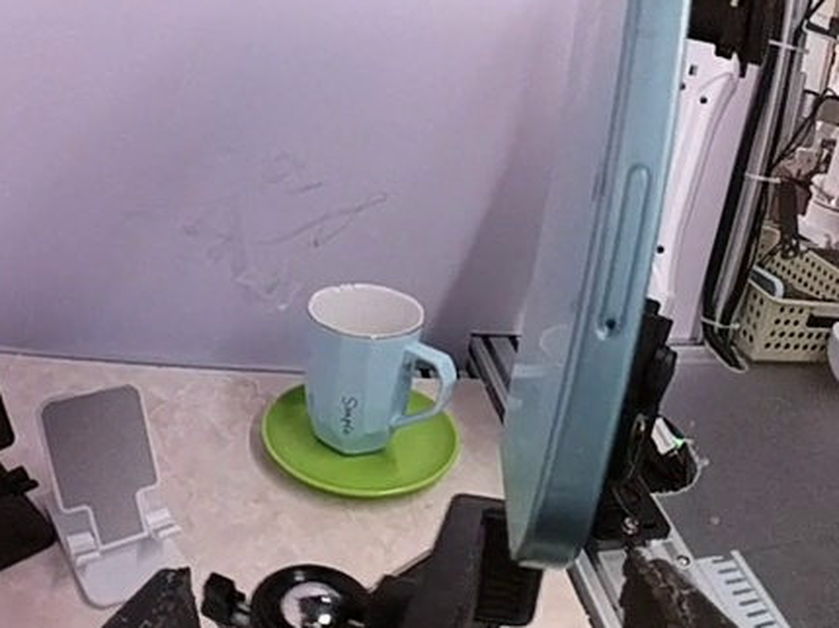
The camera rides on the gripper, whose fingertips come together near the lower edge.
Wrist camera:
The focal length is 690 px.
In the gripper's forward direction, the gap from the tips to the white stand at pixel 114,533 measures nineteen centimetres.
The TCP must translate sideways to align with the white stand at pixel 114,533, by seventeen centimetres to the left.
